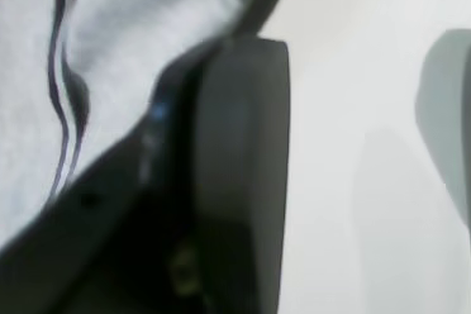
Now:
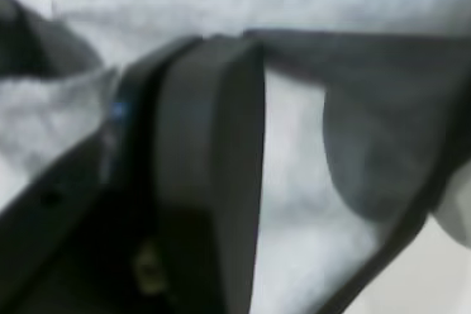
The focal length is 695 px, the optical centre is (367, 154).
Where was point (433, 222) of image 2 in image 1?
[288, 1]
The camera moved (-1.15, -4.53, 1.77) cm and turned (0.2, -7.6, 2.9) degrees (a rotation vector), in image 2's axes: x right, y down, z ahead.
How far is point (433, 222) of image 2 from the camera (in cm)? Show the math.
In image 1: (288, 1)
Lens distortion: small
Without the rotation = (288, 1) rotated by (-0.2, 7.6, -2.9) degrees = (373, 6)
Shift in y = 6 - 222 = -216 px
Pixels from centre = 6 - 154 = -148 px
Depth = (focal length * move down - pixels from centre * move ahead) / shift = (695 * (-4.53) - (-148) * 1.77) / (-216) = (-3148.35 - (-261.96)) / (-216) = -2886.39 / (-216) = 13.4 cm
